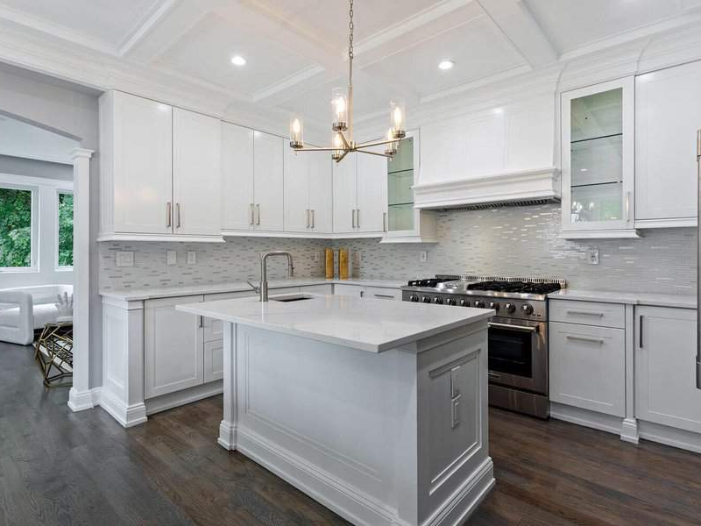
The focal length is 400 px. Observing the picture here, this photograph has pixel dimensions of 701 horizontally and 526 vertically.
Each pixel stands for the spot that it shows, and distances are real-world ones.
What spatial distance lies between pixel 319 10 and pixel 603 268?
285cm

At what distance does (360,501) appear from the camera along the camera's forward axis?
72.6 inches

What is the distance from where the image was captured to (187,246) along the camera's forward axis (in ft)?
12.8

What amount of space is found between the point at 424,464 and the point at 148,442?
198 cm

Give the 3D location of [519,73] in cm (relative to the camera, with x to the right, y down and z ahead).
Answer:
(137, -154, 319)

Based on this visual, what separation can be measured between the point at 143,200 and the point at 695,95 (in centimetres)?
408

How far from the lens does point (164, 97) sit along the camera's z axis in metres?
3.35

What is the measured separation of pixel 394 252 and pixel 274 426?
277cm

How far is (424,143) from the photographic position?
393 centimetres

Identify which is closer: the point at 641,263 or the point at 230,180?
the point at 641,263

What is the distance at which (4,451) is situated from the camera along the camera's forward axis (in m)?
2.54

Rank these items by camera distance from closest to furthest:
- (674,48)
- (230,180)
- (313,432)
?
(313,432), (674,48), (230,180)

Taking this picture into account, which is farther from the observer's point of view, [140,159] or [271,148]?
[271,148]

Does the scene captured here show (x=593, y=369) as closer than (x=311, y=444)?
No

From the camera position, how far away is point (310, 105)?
3967 millimetres

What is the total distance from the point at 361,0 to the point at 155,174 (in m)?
2.12

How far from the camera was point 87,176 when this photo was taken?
10.5 ft

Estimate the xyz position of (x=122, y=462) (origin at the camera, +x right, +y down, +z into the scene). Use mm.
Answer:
(-1375, 1201, 2404)

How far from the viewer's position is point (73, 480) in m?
2.22

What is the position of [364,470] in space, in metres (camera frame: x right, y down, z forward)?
(0.06, 0.97, 1.85)

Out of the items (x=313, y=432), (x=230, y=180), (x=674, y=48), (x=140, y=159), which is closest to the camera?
(x=313, y=432)

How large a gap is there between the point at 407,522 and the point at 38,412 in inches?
121

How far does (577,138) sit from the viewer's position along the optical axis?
10.2 ft
